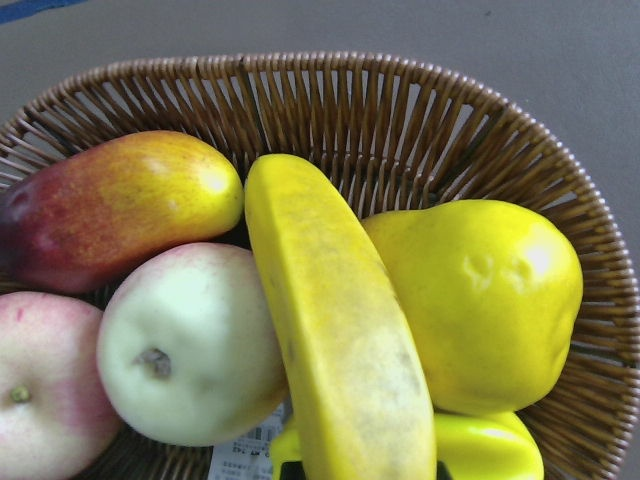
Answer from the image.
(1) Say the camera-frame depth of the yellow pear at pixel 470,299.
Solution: 14.2 cm
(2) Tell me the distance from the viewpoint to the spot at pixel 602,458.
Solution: 16.8 cm
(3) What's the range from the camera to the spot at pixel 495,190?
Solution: 19.4 cm
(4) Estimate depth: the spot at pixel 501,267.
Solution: 14.2 cm
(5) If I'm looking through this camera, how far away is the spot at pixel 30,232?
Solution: 19.3 cm
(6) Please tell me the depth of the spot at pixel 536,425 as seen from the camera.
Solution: 19.0 cm
